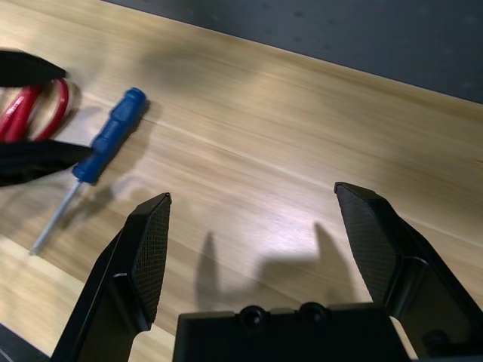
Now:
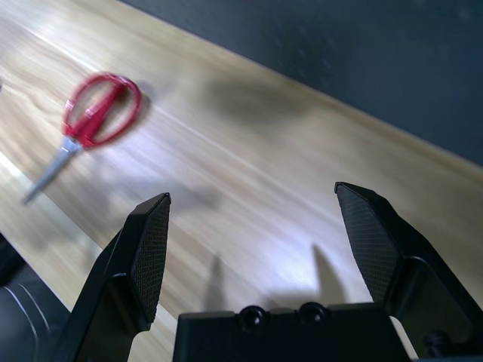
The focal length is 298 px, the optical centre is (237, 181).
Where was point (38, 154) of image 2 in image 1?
out of view
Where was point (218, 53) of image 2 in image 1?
[146, 20]
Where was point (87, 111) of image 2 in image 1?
[7, 113]
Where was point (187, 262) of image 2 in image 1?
hidden
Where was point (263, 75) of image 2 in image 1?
[200, 36]
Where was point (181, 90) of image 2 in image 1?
[112, 69]
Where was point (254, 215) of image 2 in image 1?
[219, 192]
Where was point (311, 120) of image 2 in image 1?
[262, 77]
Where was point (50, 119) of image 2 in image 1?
out of view
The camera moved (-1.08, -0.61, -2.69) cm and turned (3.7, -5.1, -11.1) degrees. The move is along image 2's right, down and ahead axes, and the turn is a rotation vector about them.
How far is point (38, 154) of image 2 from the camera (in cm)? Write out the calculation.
Match in image 1: out of view, so can't triangulate
Depth ~ 30.5 cm
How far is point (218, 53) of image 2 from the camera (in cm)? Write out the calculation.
Match in image 1: (146, 20)
Lens distortion: small
With the camera's turn undone = (146, 20) rotated by (-3.7, 5.1, 11.1) degrees = (206, 35)
Shift in y = 35 - 53 = -18 px
Pixels from centre = 35 - 181 = -146 px
Depth = (focal length * move down - pixels from centre * move ahead) / shift = (298 * (-0.61) - (-146) * (-2.69)) / (-18) = (-181.78 - 392.74) / (-18) = -574.52 / (-18) = 31.9 cm
